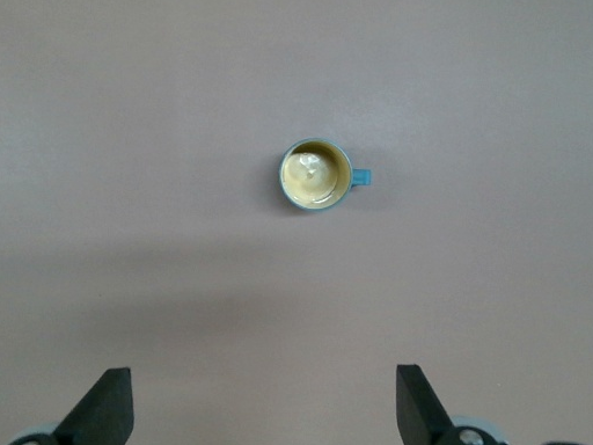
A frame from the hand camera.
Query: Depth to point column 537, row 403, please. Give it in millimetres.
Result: 635 millimetres
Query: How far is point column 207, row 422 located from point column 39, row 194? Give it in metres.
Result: 0.384 metres
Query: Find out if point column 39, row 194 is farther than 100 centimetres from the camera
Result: Nope
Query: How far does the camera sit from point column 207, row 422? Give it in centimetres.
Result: 62.7 centimetres
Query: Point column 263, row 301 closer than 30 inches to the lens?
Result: Yep
